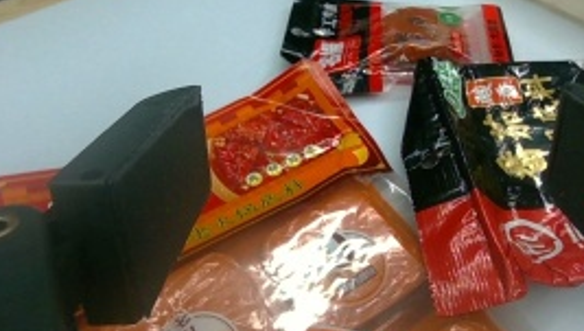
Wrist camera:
large packet visible? Answer: yes
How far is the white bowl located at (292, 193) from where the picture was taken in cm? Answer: not in view
